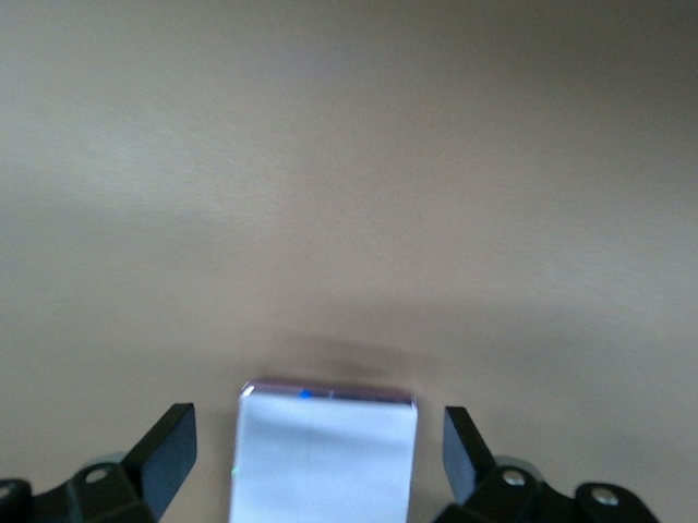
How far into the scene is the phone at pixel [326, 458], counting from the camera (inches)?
6.9 in
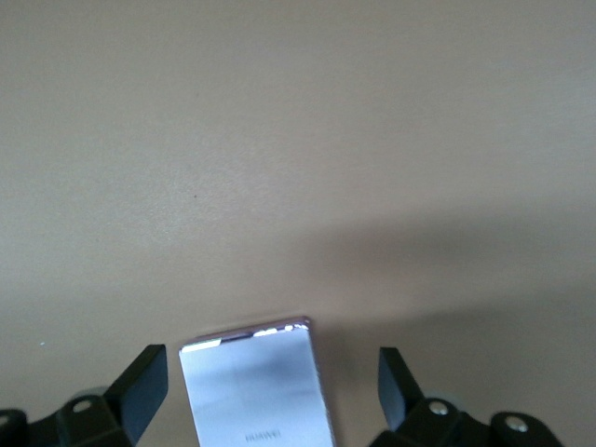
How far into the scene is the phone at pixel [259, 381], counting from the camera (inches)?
8.0 in
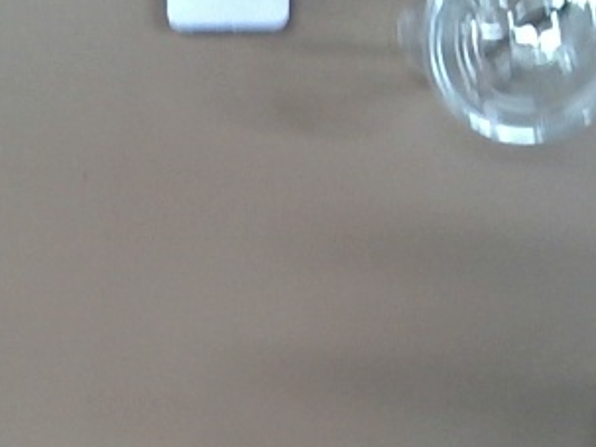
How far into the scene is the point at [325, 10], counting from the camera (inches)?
19.6 in
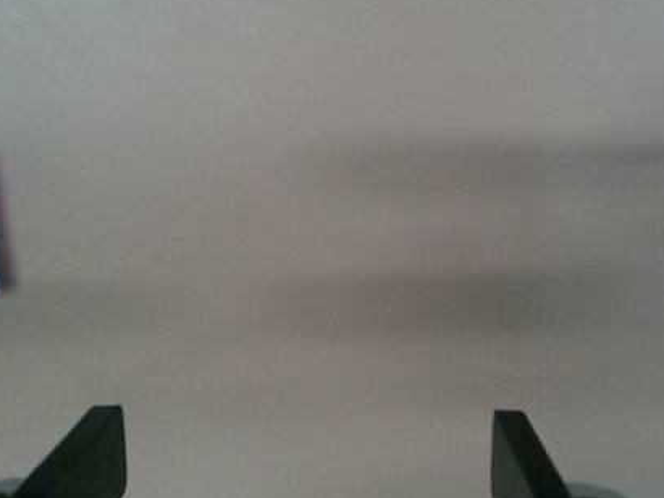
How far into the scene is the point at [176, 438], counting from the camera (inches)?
15.6 in
